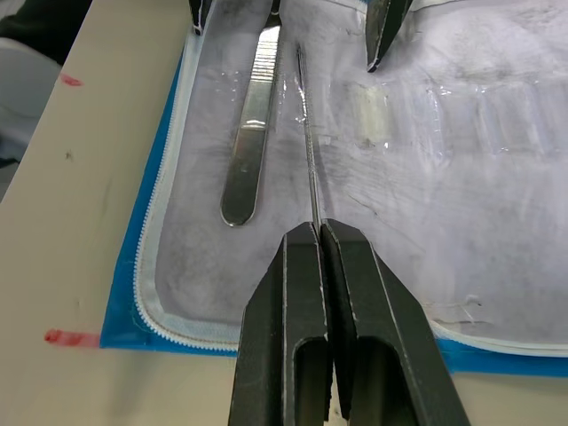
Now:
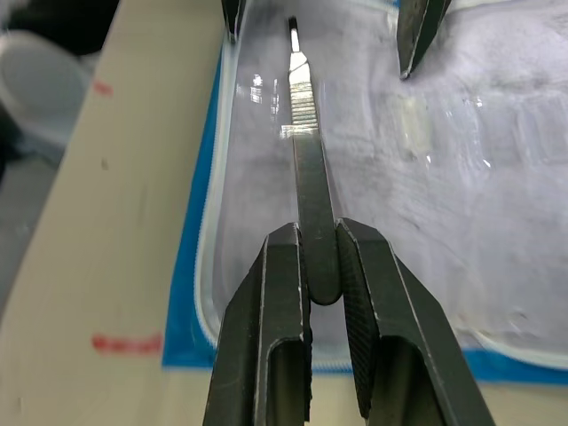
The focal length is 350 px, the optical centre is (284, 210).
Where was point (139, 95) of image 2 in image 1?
[100, 86]
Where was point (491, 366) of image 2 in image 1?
[443, 356]
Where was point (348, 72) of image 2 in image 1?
[309, 63]
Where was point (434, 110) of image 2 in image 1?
[395, 100]
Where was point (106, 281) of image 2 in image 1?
[51, 266]
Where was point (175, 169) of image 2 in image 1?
[129, 157]
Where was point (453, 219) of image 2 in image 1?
[411, 206]
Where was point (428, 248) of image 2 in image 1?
[382, 235]
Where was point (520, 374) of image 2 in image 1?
[474, 364]
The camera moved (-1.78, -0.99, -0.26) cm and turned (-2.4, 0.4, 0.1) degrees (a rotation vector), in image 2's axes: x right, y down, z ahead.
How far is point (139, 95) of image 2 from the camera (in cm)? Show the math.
In image 1: (100, 86)
Lens distortion: small
With the camera's turn undone = (100, 86) rotated by (2.4, -0.4, -0.1) degrees = (94, 69)
Disparity in x = 94 − 139 = -45 px
Pixels from centre = 94 − 284 = -190 px
Depth = (focal length × move right − pixels from centre × move ahead) ÷ disparity = (350 × (-1.78) − (-190) × (-0.26)) ÷ (-45) = (-623 − 49.4) ÷ (-45) = -672.4 ÷ (-45) = 14.9 cm
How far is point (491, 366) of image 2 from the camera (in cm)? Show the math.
In image 1: (443, 356)
Lens distortion: small
With the camera's turn undone = (443, 356) rotated by (2.4, -0.4, -0.1) degrees = (438, 338)
Disparity in x = 438 − 491 = -53 px
Pixels from centre = 438 − 284 = 154 px
Depth = (focal length × move right − pixels from centre × move ahead) ÷ disparity = (350 × (-1.78) − 154 × (-0.26)) ÷ (-53) = (-623 − (-40.04)) ÷ (-53) = -582.96 ÷ (-53) = 11.0 cm
